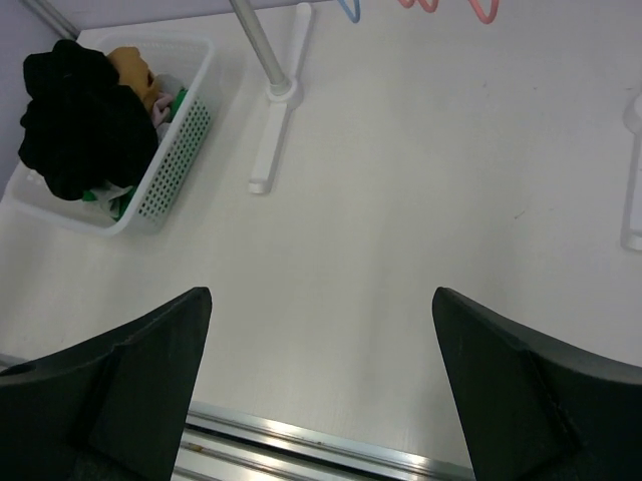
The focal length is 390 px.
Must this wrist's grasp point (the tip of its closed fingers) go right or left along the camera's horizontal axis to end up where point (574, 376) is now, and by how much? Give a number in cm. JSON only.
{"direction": "right", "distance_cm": 4.5}

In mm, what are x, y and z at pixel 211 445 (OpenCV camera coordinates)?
(-145, 256, 497)

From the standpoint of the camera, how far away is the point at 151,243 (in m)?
0.628

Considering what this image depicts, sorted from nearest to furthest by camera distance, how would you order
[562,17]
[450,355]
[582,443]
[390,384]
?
[582,443], [450,355], [390,384], [562,17]

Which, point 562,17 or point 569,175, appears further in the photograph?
point 562,17

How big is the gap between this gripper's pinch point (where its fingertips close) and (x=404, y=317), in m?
0.357

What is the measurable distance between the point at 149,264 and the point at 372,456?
0.427m

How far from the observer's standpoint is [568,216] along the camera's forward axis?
0.472 meters

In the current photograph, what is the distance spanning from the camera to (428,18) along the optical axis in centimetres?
63.1

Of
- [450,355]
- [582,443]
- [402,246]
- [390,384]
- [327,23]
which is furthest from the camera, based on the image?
[327,23]

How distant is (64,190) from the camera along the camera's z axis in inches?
22.01

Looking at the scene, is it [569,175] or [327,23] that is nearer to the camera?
[569,175]

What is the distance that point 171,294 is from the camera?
58.6 centimetres

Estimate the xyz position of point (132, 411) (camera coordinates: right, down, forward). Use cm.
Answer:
(-4.5, 3.9, 9.0)

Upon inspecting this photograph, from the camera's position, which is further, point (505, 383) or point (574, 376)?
point (505, 383)

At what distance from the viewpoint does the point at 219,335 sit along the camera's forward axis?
543mm

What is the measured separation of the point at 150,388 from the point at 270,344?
0.431 m

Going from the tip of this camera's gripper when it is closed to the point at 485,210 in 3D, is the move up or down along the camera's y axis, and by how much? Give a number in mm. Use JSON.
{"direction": "up", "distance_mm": 63}

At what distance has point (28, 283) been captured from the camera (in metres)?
0.670

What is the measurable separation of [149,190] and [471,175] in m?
0.452

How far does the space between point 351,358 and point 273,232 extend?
0.691 feet

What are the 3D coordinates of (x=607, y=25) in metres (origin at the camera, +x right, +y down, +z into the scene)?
(0.394, -0.306, 0.543)

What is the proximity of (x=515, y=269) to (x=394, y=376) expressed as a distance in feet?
0.633

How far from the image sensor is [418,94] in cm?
58.7

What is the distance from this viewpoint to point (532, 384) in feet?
0.261

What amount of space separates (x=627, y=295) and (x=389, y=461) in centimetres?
32.2

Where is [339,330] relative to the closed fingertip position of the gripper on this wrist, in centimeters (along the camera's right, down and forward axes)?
(2.0, 8.9, 35.2)
